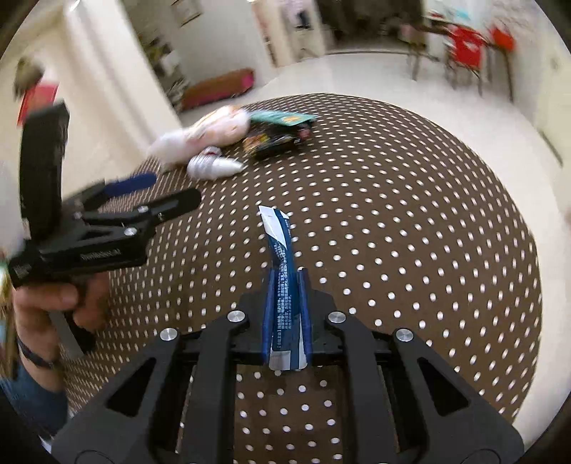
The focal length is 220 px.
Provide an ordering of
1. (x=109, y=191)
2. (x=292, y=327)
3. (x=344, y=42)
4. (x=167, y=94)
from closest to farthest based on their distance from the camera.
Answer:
(x=292, y=327)
(x=109, y=191)
(x=167, y=94)
(x=344, y=42)

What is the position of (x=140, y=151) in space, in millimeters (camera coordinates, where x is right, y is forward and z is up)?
(-1193, 1459, 567)

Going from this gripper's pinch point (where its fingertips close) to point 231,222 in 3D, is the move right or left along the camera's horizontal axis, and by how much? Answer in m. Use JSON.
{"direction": "left", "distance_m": 0.041}

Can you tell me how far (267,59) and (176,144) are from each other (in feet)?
11.68

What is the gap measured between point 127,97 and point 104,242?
1.81 metres

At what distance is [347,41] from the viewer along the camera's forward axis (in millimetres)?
3718

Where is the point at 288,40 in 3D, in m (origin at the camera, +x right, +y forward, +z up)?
(0.054, 3.176, 3.431)

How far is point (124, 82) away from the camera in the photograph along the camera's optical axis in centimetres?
106.9

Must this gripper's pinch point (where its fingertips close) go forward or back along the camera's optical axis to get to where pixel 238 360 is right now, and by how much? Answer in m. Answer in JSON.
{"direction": "back", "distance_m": 0.064}

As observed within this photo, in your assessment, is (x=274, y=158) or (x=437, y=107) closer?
(x=274, y=158)

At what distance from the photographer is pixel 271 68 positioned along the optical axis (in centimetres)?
292.0

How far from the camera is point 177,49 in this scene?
2530mm

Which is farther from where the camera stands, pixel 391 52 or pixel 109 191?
pixel 391 52

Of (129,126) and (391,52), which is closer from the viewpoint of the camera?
(129,126)

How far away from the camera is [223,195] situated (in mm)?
182

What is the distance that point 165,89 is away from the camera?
309.2cm

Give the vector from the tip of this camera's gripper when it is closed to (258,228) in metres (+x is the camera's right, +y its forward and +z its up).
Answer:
(-0.019, 0.018, 0.032)

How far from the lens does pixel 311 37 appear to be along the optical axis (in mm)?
3215

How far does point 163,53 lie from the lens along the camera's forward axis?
2.58 m

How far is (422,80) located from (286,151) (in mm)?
2956

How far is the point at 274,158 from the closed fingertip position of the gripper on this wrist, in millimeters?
113

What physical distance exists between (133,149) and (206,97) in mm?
2012

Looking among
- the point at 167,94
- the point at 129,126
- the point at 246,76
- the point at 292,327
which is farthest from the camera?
the point at 167,94

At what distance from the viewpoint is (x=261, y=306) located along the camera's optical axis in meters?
0.09

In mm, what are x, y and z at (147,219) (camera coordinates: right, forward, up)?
(-77, 106, 1)

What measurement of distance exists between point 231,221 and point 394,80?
286.1cm
